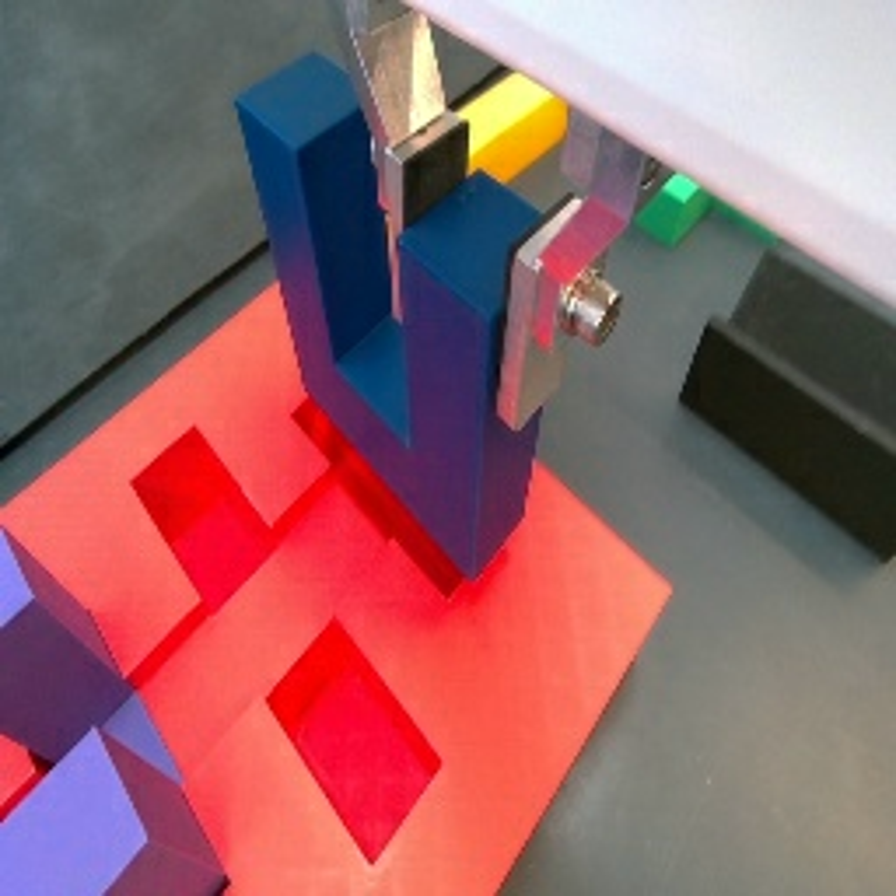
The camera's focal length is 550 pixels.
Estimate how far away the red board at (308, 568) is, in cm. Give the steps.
Actual size ≈ 22.2 cm
Endpoints: (157, 387), (526, 830)
Size in pixels = √((526 − 157)² + (830 − 387)²) = 577 px
Depth = focal length × actual size / size in pixels = 550 × 22.2 / 577 = 21.2 cm
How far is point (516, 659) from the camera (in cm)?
20.4
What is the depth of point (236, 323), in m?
0.29
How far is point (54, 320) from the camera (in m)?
0.33
